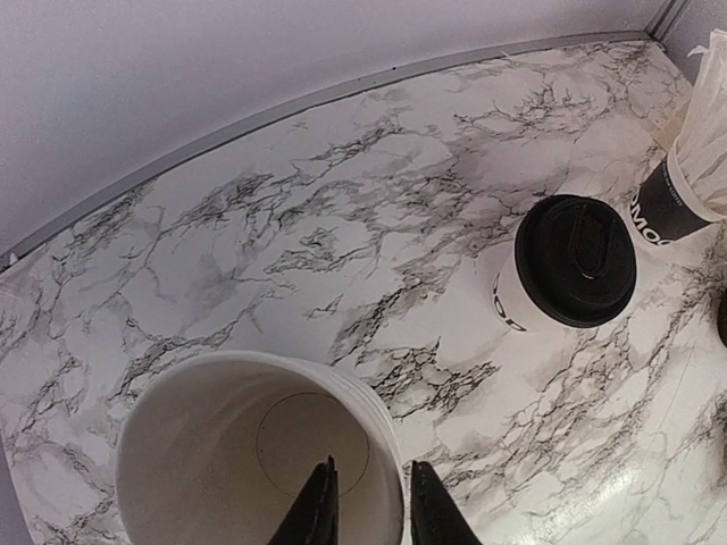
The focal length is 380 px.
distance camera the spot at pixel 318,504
~71 mm

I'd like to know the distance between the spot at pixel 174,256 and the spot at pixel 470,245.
~282 mm

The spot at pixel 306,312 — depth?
~323 mm

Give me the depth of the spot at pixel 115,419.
~295 mm

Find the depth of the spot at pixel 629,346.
~308 mm

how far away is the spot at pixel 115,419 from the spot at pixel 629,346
~499 mm

